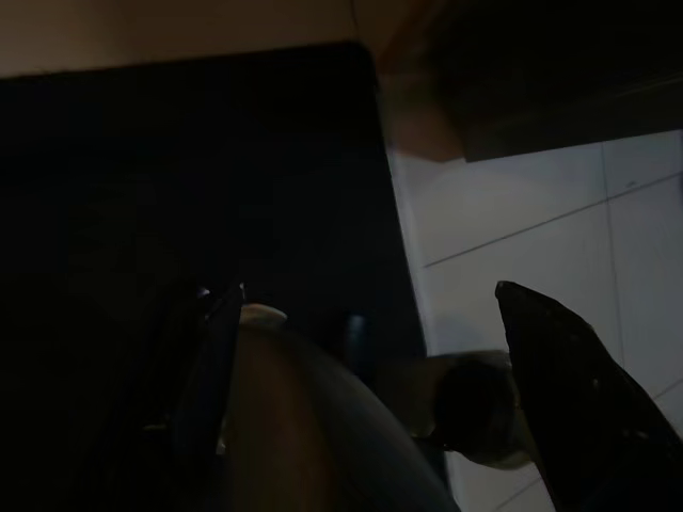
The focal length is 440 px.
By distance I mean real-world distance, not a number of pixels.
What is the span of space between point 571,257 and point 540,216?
0.140 metres

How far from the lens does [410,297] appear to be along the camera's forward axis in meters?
0.749

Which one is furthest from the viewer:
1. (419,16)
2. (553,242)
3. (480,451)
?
(553,242)

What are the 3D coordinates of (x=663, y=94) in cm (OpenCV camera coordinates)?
(34.5, -17.5, 47.1)

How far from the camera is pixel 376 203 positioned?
71.7 centimetres

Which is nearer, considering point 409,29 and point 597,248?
point 409,29

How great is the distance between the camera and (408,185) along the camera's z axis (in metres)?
0.748

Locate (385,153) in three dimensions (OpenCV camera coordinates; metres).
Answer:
(0.066, -0.171, 0.727)

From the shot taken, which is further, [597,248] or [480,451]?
[597,248]

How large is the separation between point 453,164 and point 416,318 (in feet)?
0.949

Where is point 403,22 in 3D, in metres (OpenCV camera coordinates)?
(0.091, -0.370, 0.688)

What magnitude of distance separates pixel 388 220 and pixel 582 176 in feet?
1.631

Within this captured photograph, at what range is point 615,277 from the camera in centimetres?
101.6

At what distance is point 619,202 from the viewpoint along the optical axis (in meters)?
1.005

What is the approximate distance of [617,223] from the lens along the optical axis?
3.319 feet

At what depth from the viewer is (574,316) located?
9.0 centimetres

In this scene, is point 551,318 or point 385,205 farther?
point 385,205

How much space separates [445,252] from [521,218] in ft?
0.657

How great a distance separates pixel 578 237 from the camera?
3.134 feet

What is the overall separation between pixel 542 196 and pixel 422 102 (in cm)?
33.7

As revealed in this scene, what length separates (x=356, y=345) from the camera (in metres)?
0.700

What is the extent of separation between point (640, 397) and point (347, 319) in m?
0.648

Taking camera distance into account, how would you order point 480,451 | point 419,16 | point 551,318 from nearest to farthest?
point 551,318 < point 480,451 < point 419,16
